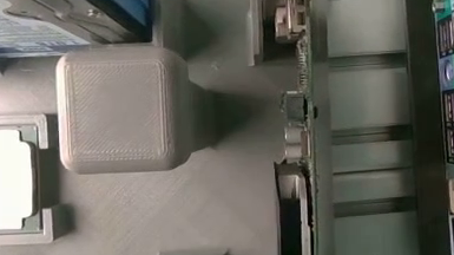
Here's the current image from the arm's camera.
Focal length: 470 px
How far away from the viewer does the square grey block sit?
The camera is 106 mm from the square grey block.
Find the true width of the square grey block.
30 mm wide.
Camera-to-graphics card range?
172 mm or so.
